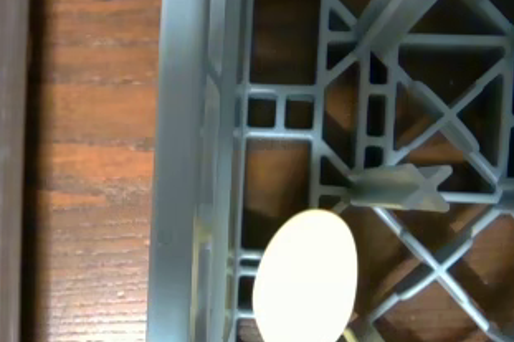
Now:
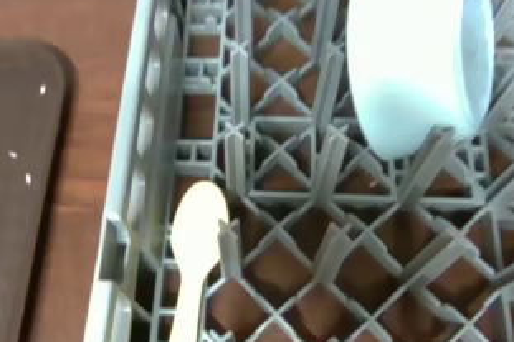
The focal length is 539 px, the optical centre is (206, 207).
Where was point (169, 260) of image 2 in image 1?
[243, 313]
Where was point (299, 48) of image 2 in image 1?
out of view
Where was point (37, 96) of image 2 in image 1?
out of view
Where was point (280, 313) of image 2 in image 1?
out of view
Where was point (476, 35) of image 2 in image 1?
out of view
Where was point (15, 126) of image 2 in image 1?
out of view
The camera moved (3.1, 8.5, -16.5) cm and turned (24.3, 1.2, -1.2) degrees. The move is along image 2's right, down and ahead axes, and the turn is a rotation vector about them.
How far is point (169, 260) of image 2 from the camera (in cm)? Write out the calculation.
In image 1: (243, 313)
Lens distortion: small
Without the rotation = (243, 313) rotated by (-24.3, -1.2, 1.2) degrees = (232, 591)
Disparity in y = 591 - 260 = 331 px
Pixels from centre = 591 - 207 = 384 px
Depth = (focal length × move down - pixels from centre × move ahead) / disparity = (539 × 8.5 - 384 × (-16.5)) / 331 = (4581.5 - (-6336)) / 331 = 10917.5 / 331 = 33.0 cm
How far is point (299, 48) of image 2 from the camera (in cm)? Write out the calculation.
In image 1: out of view, so can't triangulate
Depth by eye ≈ 38.9 cm
